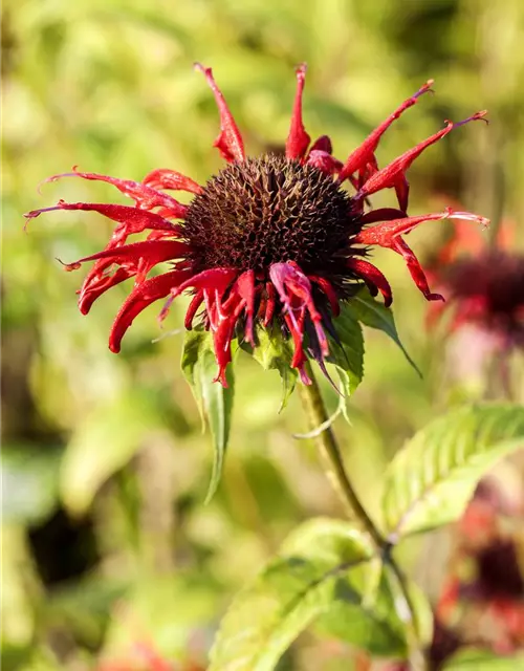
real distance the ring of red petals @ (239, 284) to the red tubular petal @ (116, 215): 0.024 metres.
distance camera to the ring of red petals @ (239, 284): 0.156 metres.
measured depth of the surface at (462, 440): 0.183 metres.
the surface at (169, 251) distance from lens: 0.165 metres.
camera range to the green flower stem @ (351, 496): 0.169 metres.
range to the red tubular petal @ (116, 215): 0.167 metres.
